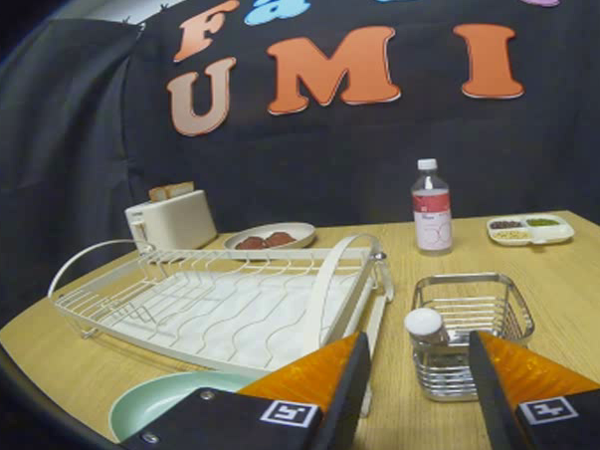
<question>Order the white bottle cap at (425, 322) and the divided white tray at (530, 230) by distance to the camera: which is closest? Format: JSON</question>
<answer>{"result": "white bottle cap"}</answer>
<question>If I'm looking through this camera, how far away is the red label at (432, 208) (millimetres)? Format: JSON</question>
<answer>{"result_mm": 469}</answer>
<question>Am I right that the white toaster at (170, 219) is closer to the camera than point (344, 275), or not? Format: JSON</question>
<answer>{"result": false}</answer>
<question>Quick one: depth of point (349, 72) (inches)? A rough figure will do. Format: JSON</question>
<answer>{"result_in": 27}</answer>
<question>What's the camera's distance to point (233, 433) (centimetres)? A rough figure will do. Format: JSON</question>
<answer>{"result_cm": 7}</answer>
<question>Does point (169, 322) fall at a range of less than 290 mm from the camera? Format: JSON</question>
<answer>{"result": false}</answer>
